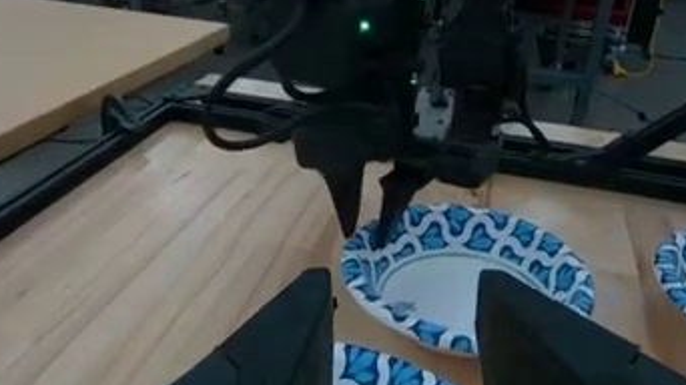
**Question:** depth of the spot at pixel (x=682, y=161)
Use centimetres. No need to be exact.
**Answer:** 71 centimetres

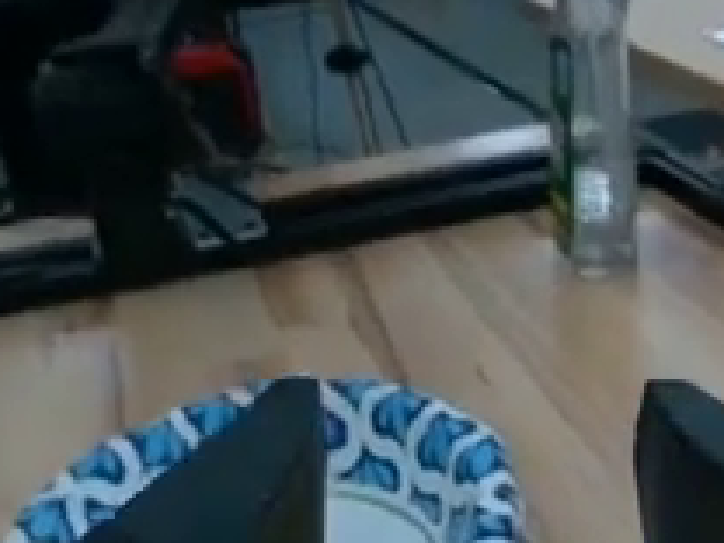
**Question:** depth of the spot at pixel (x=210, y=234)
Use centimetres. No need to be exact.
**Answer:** 76 centimetres

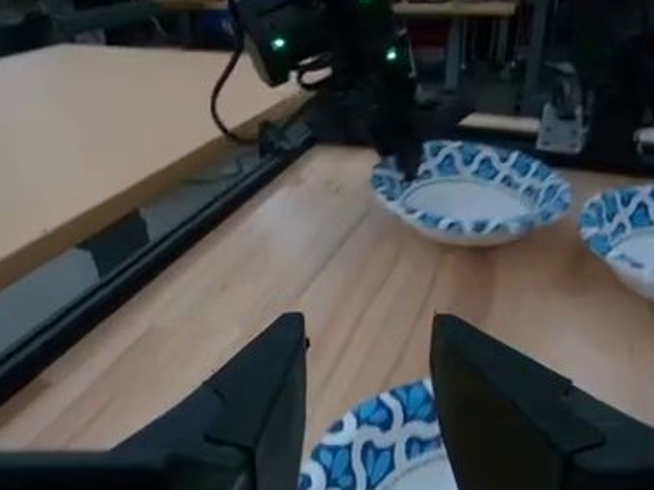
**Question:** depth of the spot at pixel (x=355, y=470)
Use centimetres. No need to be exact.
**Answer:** 27 centimetres

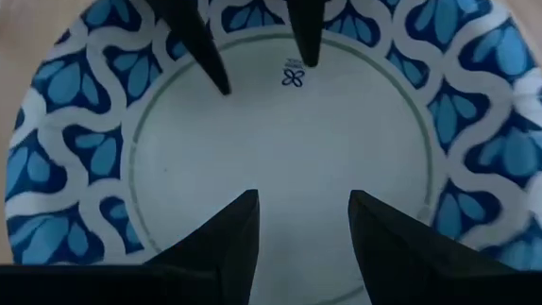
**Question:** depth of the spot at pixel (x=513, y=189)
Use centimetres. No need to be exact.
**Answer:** 10 centimetres

